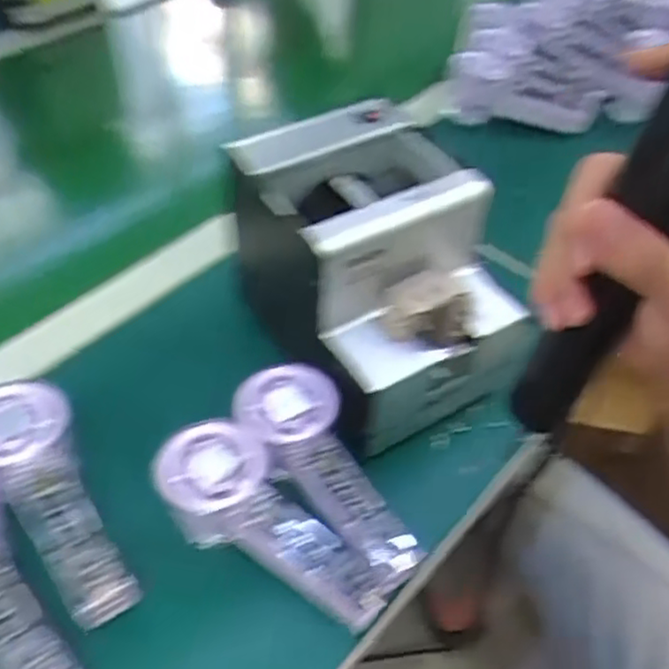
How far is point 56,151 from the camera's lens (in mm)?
1246

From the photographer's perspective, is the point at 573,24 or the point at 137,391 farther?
the point at 573,24

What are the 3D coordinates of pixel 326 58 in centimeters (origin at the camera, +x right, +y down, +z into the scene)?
(-2.0, -73.0, 187.0)

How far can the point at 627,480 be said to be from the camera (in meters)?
1.21

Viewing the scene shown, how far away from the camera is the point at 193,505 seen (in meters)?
0.38

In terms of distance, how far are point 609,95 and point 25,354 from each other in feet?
2.12

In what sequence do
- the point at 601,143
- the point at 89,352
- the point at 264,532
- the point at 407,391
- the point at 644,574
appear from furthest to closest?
the point at 601,143 → the point at 644,574 → the point at 89,352 → the point at 407,391 → the point at 264,532

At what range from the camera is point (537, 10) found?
31.56 inches

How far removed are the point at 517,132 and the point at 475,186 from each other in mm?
357

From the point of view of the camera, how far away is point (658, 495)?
3.988ft

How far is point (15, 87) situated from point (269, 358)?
32.00 inches

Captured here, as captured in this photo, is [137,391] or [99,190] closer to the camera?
[137,391]

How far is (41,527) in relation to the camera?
0.39 metres

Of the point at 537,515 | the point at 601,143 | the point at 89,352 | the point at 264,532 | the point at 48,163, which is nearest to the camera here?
the point at 264,532

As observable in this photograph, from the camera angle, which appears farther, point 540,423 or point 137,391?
point 137,391

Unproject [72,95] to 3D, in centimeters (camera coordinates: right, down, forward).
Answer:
(-41.1, -37.5, 112.4)

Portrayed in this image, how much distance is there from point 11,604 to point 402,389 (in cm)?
24.1

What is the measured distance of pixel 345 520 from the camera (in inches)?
15.62

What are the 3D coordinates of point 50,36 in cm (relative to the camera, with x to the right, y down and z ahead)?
(-38.2, -40.1, 96.7)

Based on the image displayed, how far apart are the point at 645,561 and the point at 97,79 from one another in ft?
3.31

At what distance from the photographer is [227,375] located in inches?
21.05

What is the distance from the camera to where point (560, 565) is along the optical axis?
2.118 ft

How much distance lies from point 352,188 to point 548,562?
1.382ft
